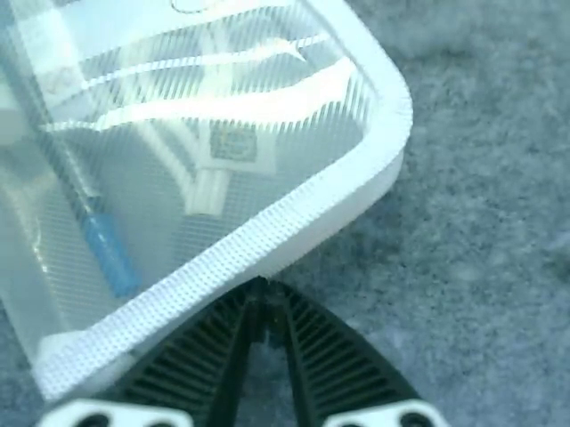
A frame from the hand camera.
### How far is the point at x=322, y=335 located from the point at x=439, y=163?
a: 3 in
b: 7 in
a

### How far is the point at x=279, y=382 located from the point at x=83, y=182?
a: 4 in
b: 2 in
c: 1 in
a

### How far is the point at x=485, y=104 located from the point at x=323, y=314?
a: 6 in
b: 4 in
b

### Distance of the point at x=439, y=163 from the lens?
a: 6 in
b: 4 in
a

